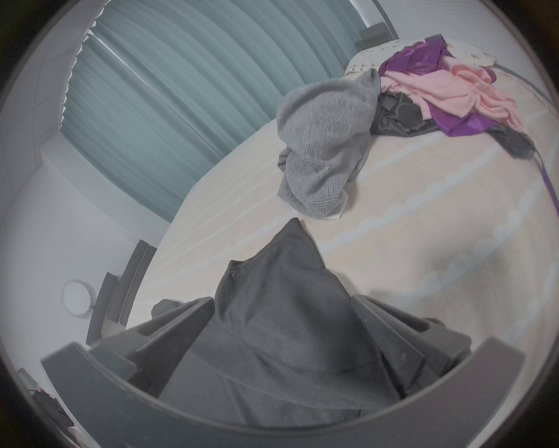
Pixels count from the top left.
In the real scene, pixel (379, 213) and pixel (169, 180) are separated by two hundred twelve centimetres, point to point.
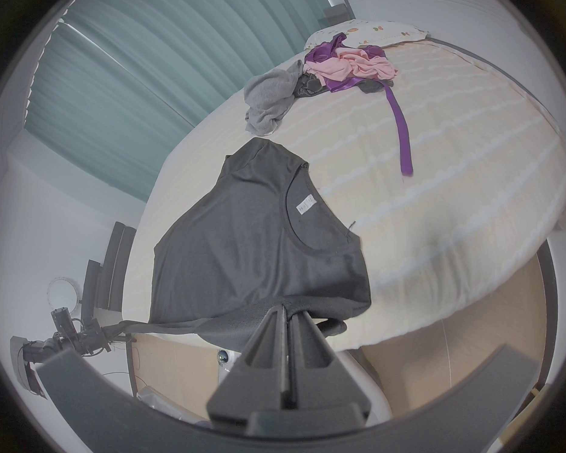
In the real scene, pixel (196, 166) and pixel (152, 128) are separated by one hundred forty-three centimetres, point to point.
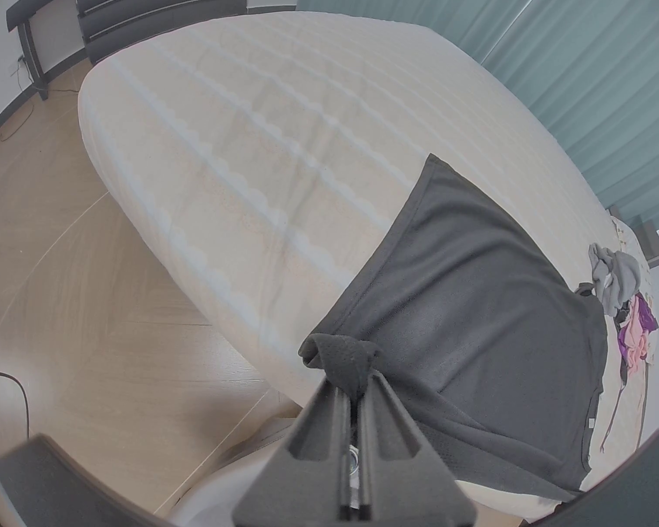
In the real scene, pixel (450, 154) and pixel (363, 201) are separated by twenty-one centimetres, point to point.
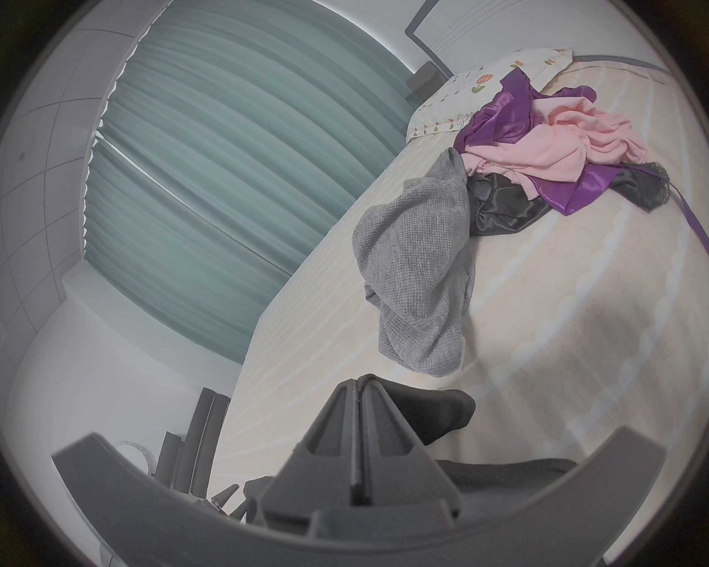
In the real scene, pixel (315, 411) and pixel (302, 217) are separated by one hundred twenty-eight centimetres, point to point.
